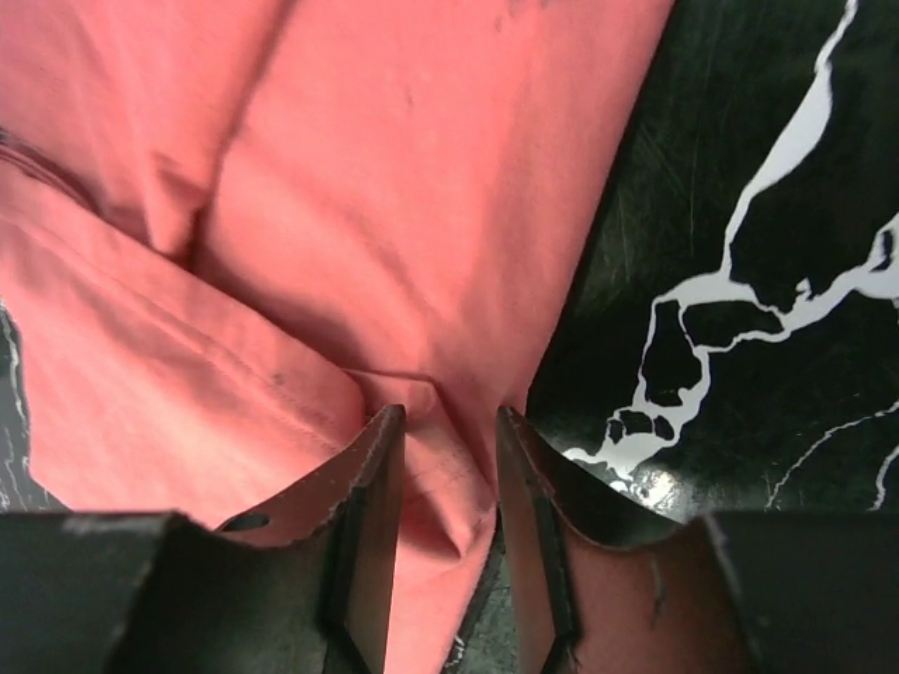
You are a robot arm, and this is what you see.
Query: Guess how far the dusty salmon-pink soft cloth t-shirt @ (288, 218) is from the lens. (Unit: cm) Digits only.
Result: 16.0
Query: side-to-side offset of the dusty salmon-pink soft cloth t-shirt from fingertips
(Unit: cm) Digits only. Positive means right.
Result: -4.7
